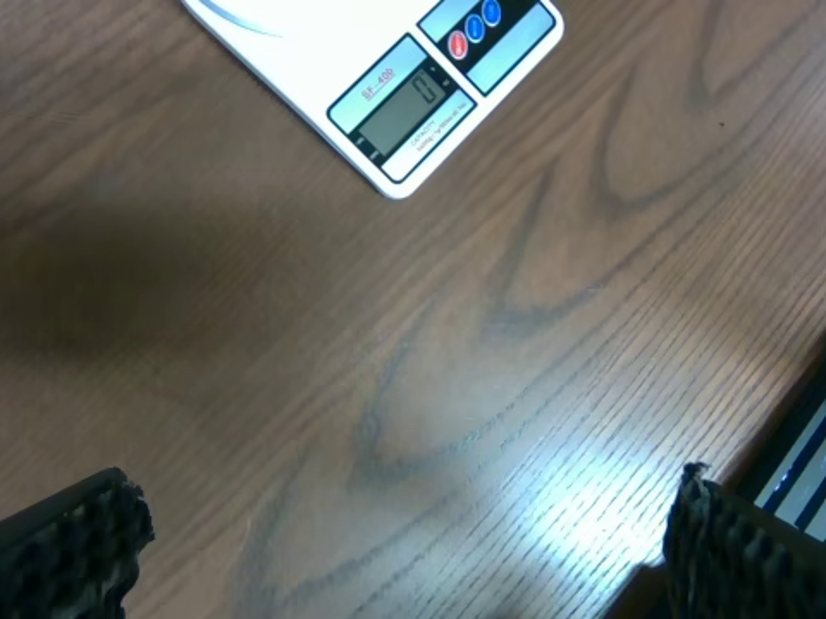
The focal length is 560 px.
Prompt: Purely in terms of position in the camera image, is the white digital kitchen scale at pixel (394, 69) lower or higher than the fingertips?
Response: Higher.

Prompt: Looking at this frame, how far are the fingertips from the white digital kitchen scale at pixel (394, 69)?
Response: 267 mm.

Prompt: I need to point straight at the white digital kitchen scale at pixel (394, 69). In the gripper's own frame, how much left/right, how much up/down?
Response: 10 mm left, then 56 mm up.

